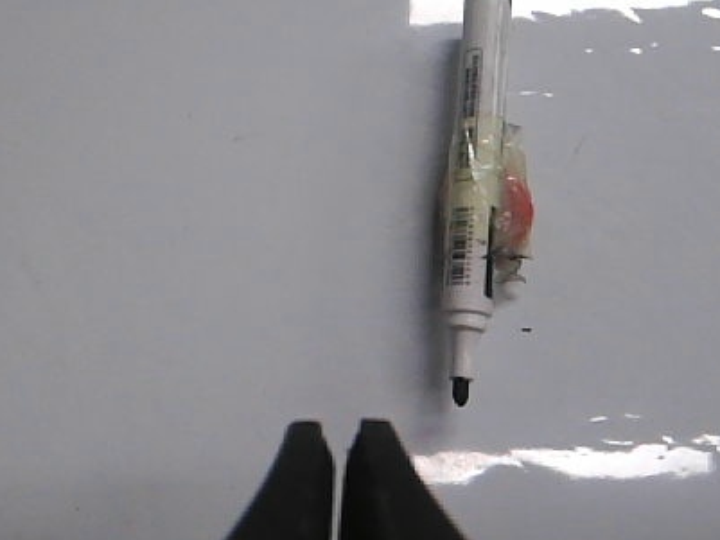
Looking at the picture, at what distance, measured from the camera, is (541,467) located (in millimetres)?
270

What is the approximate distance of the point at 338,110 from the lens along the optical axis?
0.962 ft

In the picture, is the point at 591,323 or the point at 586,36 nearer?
the point at 591,323

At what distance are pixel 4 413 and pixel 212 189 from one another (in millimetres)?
93

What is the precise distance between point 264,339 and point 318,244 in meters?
0.035

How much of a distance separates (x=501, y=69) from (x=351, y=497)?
203 millimetres

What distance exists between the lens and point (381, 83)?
0.296 meters

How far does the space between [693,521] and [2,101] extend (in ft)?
0.831

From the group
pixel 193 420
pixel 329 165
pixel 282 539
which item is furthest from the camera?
pixel 329 165

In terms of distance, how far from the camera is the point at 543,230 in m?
0.286

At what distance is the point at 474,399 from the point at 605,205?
0.251 feet

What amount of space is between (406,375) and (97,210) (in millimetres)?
112

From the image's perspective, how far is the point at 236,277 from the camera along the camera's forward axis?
0.278 meters

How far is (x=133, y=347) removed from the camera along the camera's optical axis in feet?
0.893

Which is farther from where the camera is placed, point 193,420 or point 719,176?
point 719,176

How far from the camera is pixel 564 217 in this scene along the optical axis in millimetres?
287

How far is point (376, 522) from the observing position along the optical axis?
0.088 metres

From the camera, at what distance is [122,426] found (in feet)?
0.875

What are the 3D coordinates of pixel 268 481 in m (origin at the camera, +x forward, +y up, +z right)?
(0.093, -0.022, -0.010)

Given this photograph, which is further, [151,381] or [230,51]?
[230,51]

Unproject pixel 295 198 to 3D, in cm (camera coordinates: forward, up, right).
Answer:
(28.5, 2.3, -2.1)

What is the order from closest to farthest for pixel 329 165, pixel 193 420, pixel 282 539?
1. pixel 282 539
2. pixel 193 420
3. pixel 329 165

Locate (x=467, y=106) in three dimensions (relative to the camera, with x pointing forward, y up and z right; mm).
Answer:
(270, 50, 33)
